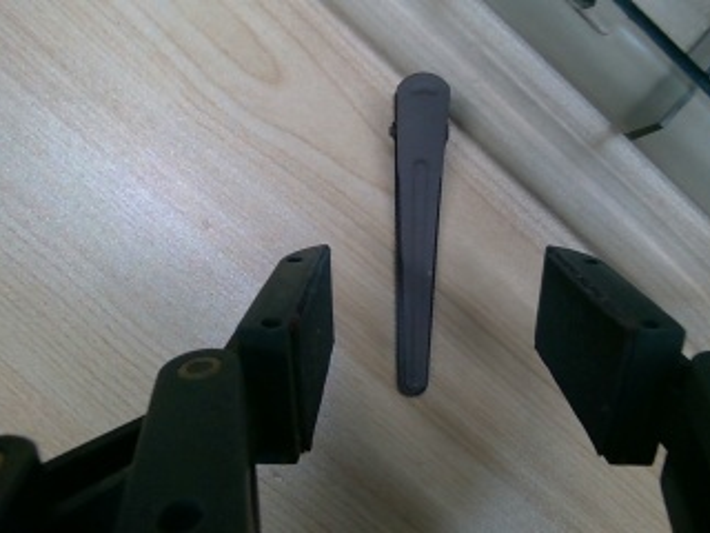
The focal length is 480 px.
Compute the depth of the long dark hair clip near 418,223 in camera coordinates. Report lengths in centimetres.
11.6 centimetres.
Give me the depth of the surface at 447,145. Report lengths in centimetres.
12.0 centimetres.
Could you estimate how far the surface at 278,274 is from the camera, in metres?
0.091 metres.
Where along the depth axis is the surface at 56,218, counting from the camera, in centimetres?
13.0 centimetres.
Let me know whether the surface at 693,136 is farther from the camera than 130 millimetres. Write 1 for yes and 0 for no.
0
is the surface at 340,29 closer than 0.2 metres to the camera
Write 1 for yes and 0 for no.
1
